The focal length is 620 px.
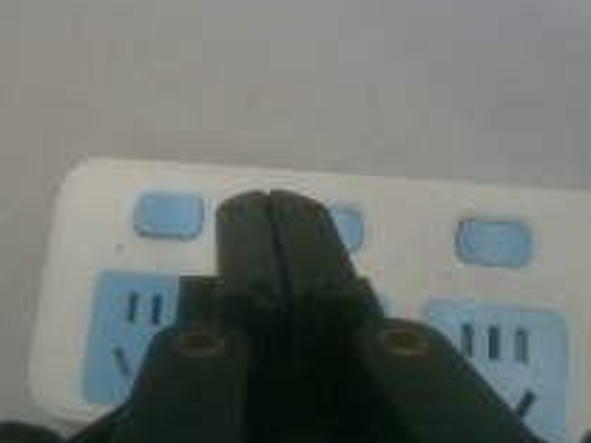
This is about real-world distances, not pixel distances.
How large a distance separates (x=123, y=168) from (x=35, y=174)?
0.047m

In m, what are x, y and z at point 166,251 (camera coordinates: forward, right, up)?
(0.161, -0.034, -0.008)

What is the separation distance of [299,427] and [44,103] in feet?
0.516

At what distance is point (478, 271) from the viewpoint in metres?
0.163

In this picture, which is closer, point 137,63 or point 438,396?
point 438,396

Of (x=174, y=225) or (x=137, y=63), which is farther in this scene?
(x=137, y=63)

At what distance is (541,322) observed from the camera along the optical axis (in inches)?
6.32

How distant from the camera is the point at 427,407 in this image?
6.4 centimetres

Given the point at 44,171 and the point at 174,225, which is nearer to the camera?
the point at 174,225

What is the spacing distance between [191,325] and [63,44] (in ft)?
0.526

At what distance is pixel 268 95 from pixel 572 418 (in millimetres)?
123

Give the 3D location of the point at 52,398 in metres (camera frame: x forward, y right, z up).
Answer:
(0.152, -0.062, -0.045)

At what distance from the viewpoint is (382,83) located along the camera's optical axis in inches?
8.02

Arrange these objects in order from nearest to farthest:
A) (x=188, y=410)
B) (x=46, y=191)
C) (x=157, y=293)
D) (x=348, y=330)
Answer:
(x=188, y=410)
(x=348, y=330)
(x=157, y=293)
(x=46, y=191)

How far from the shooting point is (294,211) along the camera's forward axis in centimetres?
11.4

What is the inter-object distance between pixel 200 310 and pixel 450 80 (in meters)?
0.145

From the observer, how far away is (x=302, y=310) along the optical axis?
0.269ft

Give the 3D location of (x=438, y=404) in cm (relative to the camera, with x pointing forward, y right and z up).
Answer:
(6.5, 1.4, -1.8)

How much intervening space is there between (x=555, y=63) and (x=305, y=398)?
0.165 meters

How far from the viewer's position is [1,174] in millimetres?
192

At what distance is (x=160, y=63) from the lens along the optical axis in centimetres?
20.2

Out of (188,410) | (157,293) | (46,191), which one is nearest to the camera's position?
(188,410)

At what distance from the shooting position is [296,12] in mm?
208
